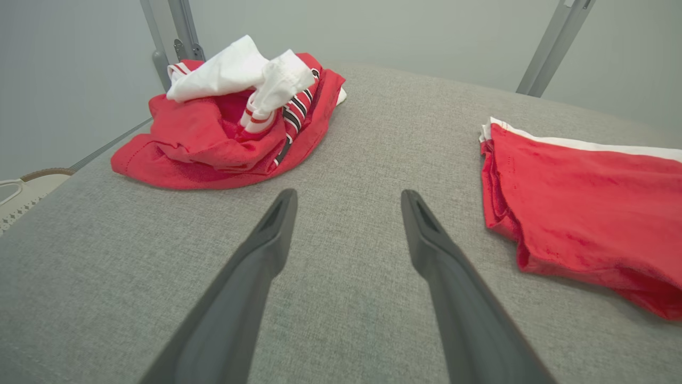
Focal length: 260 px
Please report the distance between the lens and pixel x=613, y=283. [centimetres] 14.8cm
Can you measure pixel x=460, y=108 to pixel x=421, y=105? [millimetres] 47mm
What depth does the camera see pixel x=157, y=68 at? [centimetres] 73.7cm
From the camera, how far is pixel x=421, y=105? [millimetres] 311mm
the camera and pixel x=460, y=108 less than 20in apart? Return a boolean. true
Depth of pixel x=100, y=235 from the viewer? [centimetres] 17.1cm
